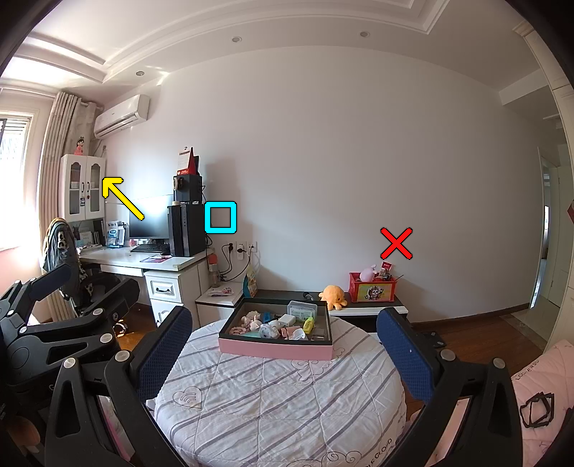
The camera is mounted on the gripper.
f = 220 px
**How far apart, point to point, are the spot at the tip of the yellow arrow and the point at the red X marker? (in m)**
3.07

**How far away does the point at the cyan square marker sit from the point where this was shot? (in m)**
1.74

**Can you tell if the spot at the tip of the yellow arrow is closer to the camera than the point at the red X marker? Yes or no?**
No.

